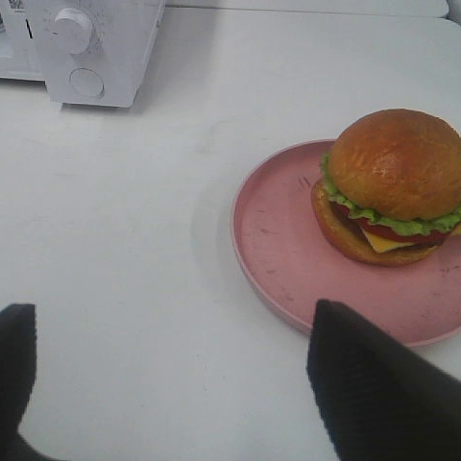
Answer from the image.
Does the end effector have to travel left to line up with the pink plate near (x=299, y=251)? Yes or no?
no
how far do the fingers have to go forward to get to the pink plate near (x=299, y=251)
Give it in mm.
About 274 millimetres.
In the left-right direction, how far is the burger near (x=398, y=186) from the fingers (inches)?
Something like 6 inches right.
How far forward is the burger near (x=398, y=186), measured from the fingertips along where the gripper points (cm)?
22 centimetres.
